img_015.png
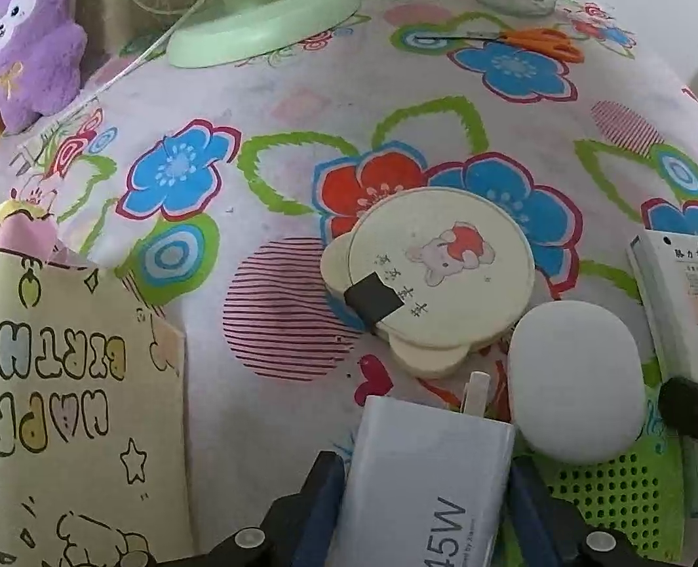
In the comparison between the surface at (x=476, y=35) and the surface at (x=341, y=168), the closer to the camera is the surface at (x=341, y=168).
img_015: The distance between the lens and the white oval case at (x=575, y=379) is 10.5 centimeters.
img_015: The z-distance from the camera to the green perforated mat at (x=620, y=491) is 9.8 centimeters.
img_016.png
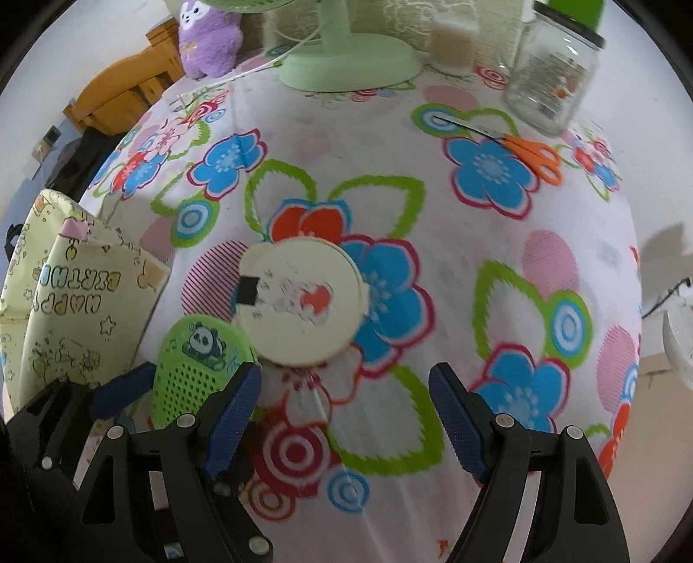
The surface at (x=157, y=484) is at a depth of 12.3 centimeters.
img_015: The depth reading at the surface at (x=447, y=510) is 8.9 centimeters.
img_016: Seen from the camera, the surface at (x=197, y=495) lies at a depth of 4.3 centimeters.
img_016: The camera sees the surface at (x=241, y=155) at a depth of 19.7 centimeters.
